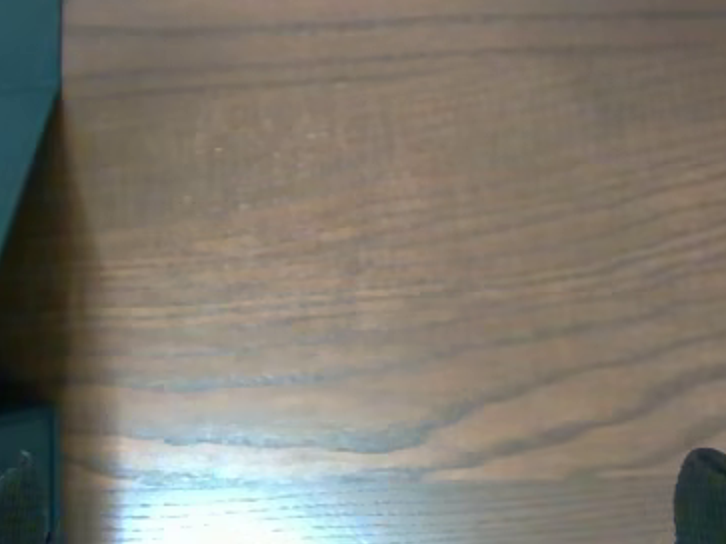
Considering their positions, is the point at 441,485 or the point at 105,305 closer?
the point at 441,485

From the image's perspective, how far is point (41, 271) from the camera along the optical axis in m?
0.331

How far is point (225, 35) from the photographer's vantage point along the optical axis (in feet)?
1.062

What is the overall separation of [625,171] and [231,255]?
0.188 metres

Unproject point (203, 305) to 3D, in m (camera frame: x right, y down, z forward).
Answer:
(-0.079, 0.016, 0.318)

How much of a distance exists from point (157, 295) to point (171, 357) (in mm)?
32

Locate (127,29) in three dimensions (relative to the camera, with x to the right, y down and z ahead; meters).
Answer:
(-0.122, -0.126, 0.331)

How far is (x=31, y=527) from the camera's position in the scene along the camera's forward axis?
0.092 metres

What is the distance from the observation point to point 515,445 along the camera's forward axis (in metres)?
0.294

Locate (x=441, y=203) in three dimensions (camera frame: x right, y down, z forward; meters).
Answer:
(0.036, -0.032, 0.304)

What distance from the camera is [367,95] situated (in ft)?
1.023

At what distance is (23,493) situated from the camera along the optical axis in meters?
0.090

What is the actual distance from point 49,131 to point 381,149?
176 millimetres

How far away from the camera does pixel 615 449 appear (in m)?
0.288

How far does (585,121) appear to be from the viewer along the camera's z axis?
297 millimetres

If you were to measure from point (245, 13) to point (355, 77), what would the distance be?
67 mm

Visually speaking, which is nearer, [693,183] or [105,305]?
[693,183]

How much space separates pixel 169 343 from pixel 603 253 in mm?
210

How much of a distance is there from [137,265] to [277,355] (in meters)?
0.085

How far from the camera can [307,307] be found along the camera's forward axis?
31.1 centimetres
